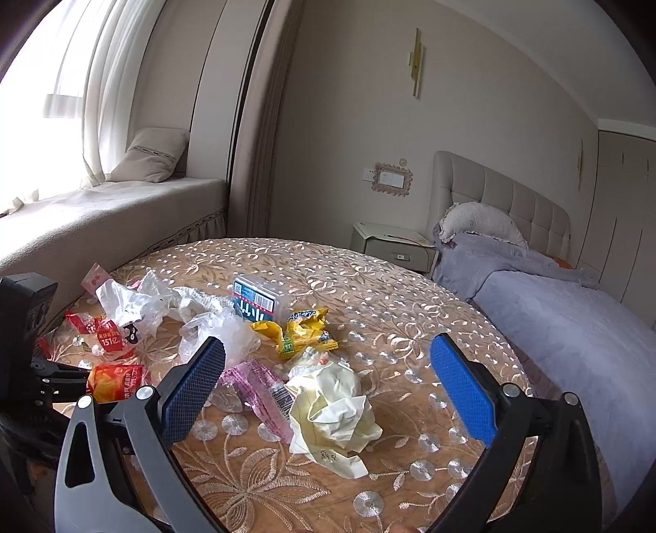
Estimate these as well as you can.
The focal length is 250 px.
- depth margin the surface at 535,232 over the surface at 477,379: 1.6 m
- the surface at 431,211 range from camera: 1.6 m
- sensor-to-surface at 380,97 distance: 1.4 m
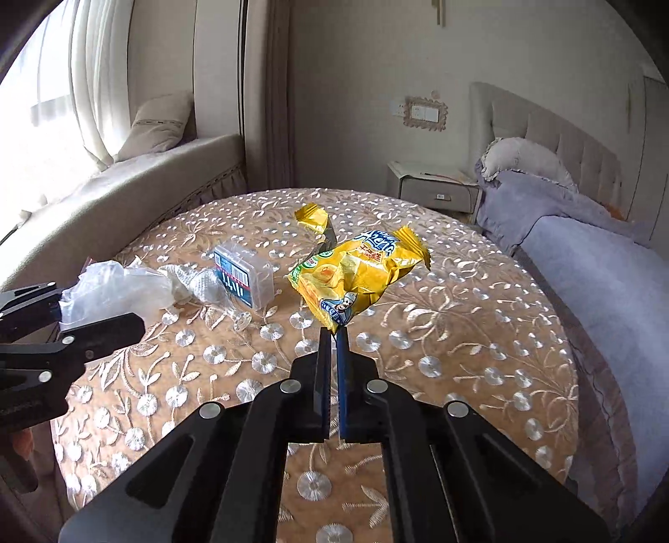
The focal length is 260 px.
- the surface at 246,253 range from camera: 0.3 m
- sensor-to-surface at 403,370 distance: 0.2 m
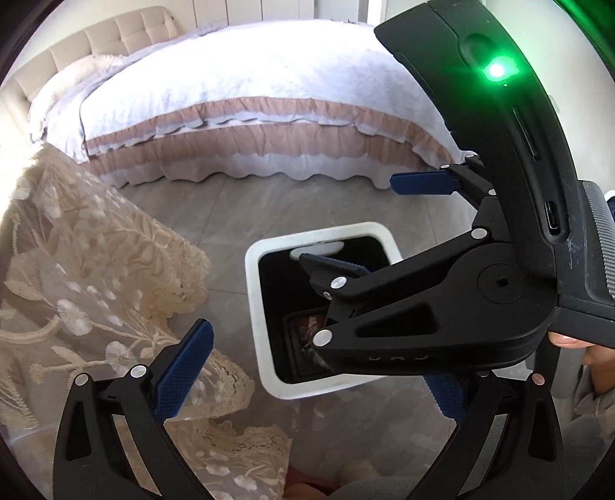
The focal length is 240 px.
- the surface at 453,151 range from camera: 0.5 m
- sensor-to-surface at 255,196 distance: 0.7 m
